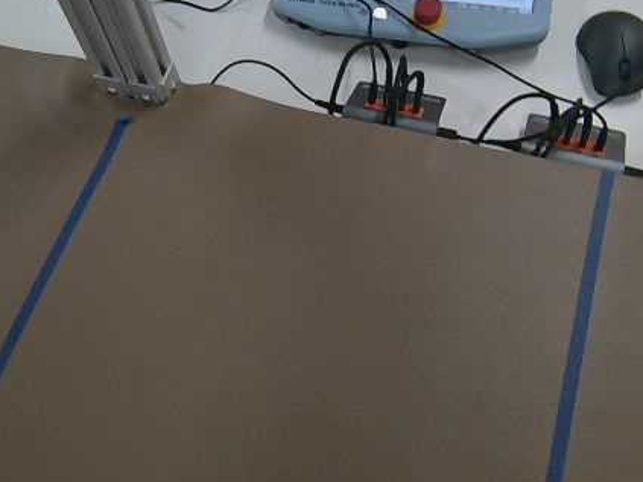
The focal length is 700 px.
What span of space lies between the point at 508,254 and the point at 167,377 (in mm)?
267

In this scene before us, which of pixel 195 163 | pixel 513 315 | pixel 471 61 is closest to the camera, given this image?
pixel 513 315

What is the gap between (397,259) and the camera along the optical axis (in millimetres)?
534

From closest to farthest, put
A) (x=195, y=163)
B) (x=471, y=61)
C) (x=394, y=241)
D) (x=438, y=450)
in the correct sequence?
(x=438, y=450)
(x=394, y=241)
(x=195, y=163)
(x=471, y=61)

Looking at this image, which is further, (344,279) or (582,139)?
(582,139)

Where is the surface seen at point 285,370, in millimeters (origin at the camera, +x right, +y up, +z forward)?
(-26, -92, 500)

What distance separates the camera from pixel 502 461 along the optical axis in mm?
463

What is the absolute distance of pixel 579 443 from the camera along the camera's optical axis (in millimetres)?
465

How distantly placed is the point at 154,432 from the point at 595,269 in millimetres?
338

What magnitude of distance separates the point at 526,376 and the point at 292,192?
0.743ft

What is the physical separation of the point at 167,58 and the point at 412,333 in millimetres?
307

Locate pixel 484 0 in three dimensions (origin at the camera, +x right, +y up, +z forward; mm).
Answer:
(172, 255, 747)

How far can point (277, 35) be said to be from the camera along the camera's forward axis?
78.1 centimetres

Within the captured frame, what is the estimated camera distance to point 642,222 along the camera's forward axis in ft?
1.754

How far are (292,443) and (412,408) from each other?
0.280 feet

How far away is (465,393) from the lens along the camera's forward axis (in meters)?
0.484

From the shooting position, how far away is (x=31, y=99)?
62.8 centimetres

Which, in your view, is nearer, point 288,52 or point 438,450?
point 438,450

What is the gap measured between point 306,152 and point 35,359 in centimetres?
26.4

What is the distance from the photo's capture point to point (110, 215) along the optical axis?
568 millimetres

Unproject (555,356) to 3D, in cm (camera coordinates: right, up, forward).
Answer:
(16.3, -8.1, 49.2)

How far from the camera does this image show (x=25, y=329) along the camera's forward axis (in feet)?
1.730

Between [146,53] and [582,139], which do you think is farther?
[582,139]
